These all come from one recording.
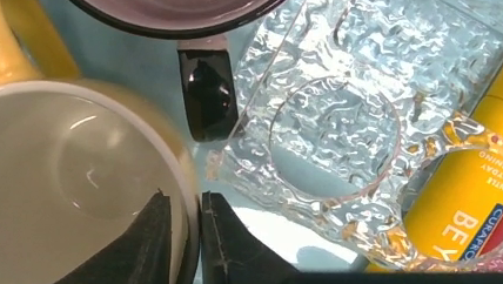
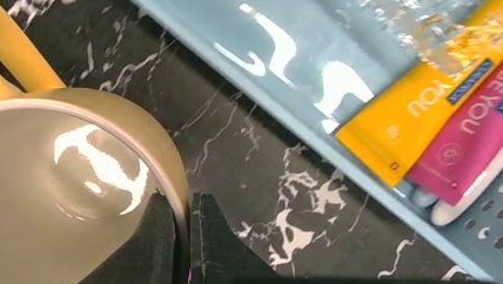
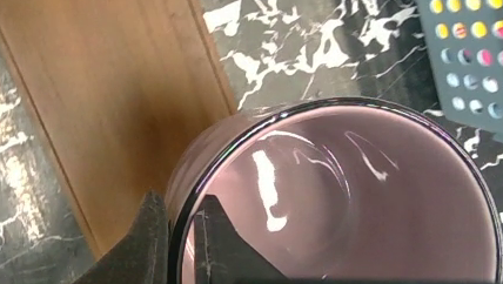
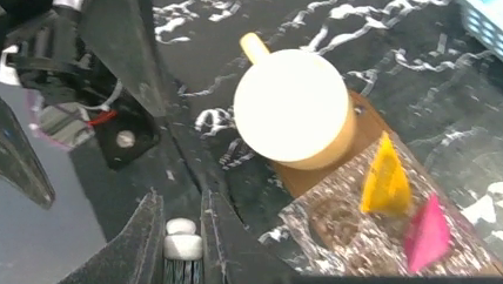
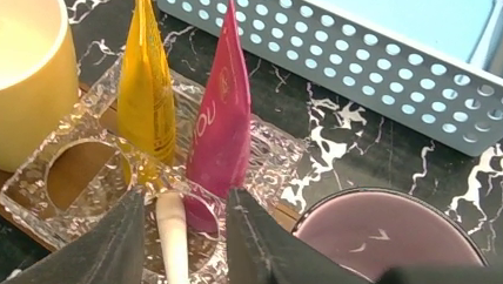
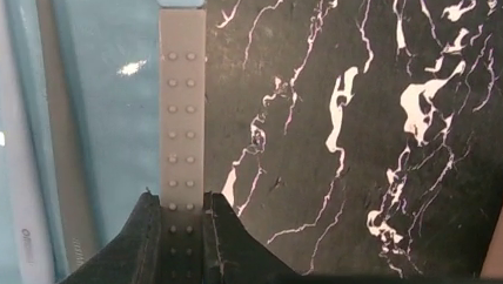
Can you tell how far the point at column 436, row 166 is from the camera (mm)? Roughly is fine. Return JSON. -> {"value_mm": 344}
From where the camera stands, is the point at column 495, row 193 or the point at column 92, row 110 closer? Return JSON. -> {"value": "point at column 92, row 110"}
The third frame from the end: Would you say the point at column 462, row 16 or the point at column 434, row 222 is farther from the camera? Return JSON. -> {"value": "point at column 462, row 16"}
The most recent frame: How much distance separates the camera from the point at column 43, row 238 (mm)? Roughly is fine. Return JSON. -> {"value_mm": 260}
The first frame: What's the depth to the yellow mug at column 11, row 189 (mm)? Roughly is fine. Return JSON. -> {"value_mm": 147}
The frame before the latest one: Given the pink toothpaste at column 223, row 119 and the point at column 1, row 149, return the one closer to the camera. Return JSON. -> {"value": "pink toothpaste at column 223, row 119"}
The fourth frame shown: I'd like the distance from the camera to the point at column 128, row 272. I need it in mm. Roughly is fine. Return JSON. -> {"value_mm": 84}
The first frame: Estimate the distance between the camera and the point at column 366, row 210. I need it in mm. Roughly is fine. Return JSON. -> {"value_mm": 165}
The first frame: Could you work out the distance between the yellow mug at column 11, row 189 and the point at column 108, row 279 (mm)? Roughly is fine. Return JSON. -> {"value_mm": 83}
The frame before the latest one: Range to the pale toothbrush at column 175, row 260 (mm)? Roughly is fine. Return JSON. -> {"value_mm": 195}
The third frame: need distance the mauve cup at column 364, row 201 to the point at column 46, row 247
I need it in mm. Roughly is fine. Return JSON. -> {"value_mm": 190}
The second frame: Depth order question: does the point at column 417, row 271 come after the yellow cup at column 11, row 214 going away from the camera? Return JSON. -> {"value": true}
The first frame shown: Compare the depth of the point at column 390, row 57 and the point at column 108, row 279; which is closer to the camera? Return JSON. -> {"value": "point at column 108, row 279"}
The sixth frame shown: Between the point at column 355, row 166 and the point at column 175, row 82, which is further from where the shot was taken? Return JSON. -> {"value": "point at column 355, row 166"}
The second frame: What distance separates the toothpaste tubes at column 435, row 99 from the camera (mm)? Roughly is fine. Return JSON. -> {"value_mm": 305}
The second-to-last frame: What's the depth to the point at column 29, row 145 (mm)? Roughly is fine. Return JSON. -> {"value_mm": 250}
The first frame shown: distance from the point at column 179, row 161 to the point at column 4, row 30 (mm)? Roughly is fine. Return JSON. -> {"value_mm": 55}
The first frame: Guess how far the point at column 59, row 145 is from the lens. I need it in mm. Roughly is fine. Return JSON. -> {"value_mm": 156}
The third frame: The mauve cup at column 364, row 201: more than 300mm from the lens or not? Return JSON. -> {"value": false}
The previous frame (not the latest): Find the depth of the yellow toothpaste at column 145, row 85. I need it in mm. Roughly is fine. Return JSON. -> {"value_mm": 189}
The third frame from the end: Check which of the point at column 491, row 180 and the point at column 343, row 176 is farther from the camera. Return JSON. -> {"value": "point at column 491, row 180"}
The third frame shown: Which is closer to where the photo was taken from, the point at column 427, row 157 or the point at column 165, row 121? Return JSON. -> {"value": "point at column 427, row 157"}
